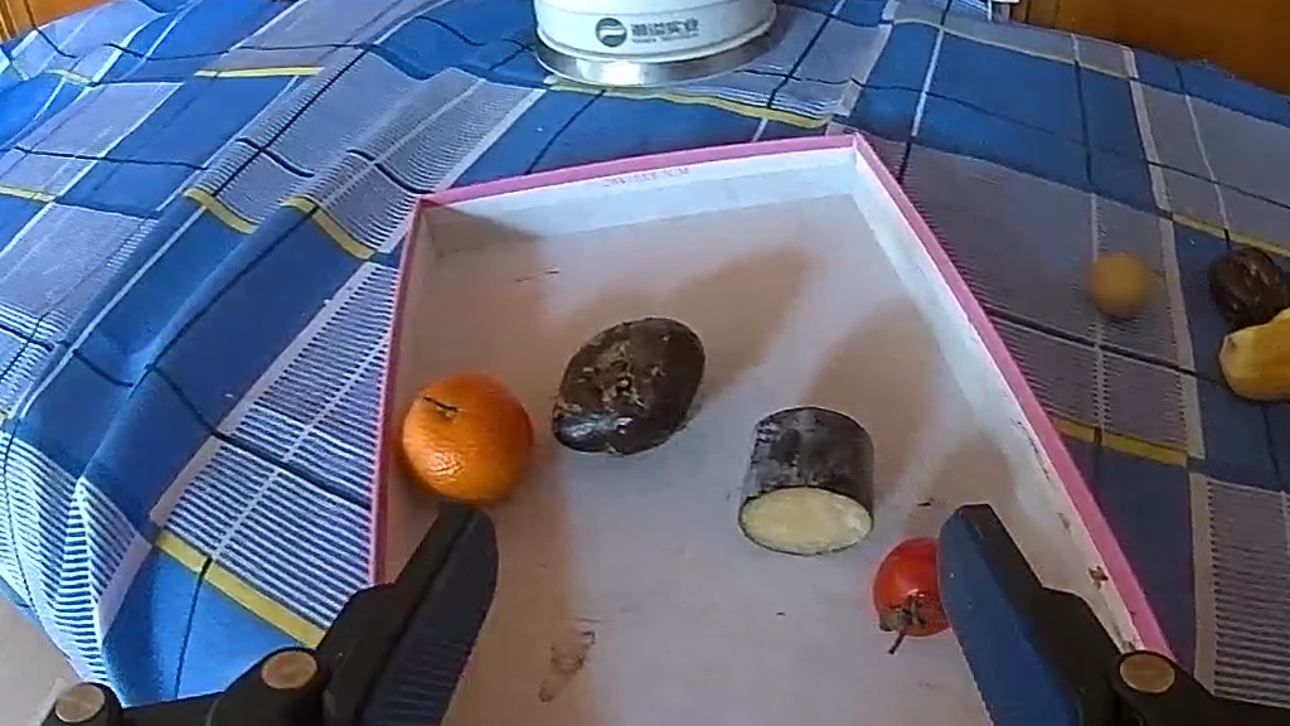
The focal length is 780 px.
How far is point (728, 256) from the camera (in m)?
0.308
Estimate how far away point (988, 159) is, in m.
0.364
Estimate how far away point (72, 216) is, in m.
0.372
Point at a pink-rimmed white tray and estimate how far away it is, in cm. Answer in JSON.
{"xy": [1013, 392], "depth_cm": 22.2}
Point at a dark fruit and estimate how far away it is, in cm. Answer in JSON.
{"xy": [630, 383], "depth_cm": 22.2}
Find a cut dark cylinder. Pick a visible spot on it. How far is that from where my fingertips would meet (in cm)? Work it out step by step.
Where the fingertips would meet: pixel (713, 508), depth ≈ 13.1 cm
Cut dark cylinder: pixel (806, 482), depth ≈ 19.0 cm
Forward = object depth - fingertip depth = 19.0 - 13.1 = 5.9 cm
Right of the fingertips ≈ 2.3 cm
Down from the fingertips ≈ 0.9 cm
Total distance = √(forward² + right² + down²) = √(5.9² + 2.3² + 0.9²) = 6.4 cm
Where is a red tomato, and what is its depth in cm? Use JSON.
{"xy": [907, 585], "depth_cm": 18.2}
